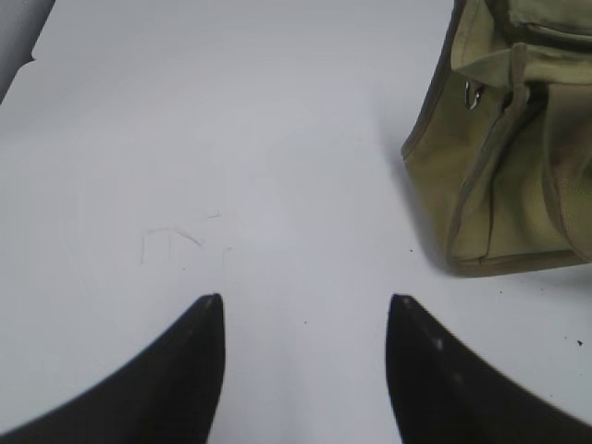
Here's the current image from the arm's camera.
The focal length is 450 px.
The spot at pixel x=540, y=54 appears at a camera distance of 26.6 cm.
The camera is separated from the spot at pixel x=75, y=355 by 33.0 cm.
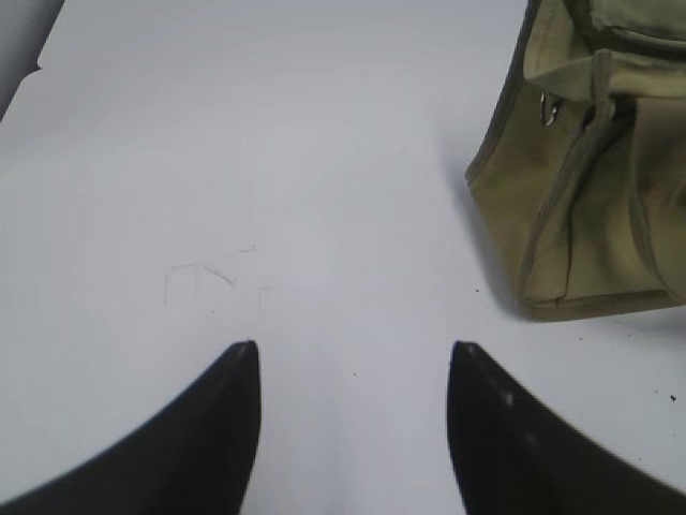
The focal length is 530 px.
The spot at pixel x=94, y=163 appears at a camera distance of 49.1 cm.
The camera is separated from the spot at pixel x=673, y=117 by 26.3 cm.
